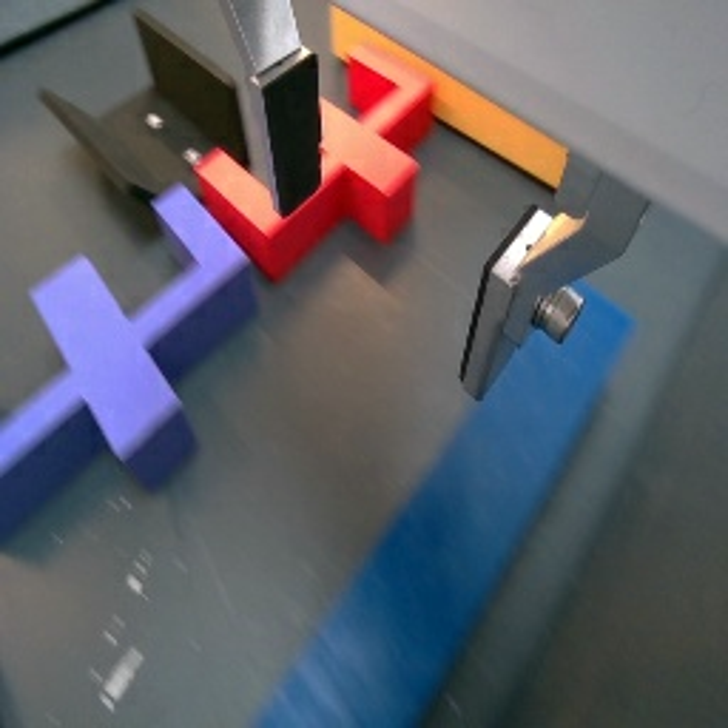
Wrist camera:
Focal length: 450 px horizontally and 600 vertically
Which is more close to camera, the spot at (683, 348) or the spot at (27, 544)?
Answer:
spot at (27, 544)
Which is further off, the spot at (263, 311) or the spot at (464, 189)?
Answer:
spot at (464, 189)
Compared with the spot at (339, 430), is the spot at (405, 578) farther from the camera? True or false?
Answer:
false
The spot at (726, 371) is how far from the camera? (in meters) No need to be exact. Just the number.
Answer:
0.20
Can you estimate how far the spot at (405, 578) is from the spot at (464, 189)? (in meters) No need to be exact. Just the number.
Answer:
0.21
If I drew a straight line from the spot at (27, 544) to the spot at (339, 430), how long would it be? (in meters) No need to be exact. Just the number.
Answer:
0.15
